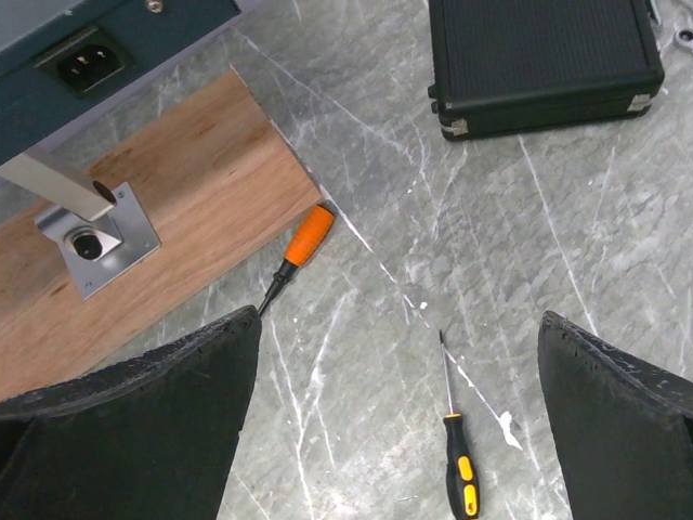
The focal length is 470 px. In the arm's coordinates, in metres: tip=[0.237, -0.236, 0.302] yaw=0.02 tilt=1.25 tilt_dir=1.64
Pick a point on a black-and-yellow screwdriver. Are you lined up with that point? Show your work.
Black-and-yellow screwdriver: at (459, 465)
Spot straight below the gripper: (454, 395)
Error right in the picture ~ 0.004 m
Error up in the picture ~ -0.057 m
Picture right, in the arm's axes = (cos(yaw), sin(yaw)) = (cos(0.02), sin(0.02)) = (1.000, 0.020)
Picture up, in the arm's axes = (-sin(yaw), cos(yaw)) = (-0.020, 1.000)
Move = error right * picture right + error up * picture up = 0.004 * (1.000, 0.020) + (-0.057) * (-0.020, 1.000) = (0.005, -0.057) m
New position = tip + move = (0.237, -0.236) + (0.005, -0.057) = (0.242, -0.293) m
Distance to move = sqrt(0.005**2 + (-0.057)**2) = 0.057 m
Lined up (within 0.02 m)? 0.057 >= 0.02, so no
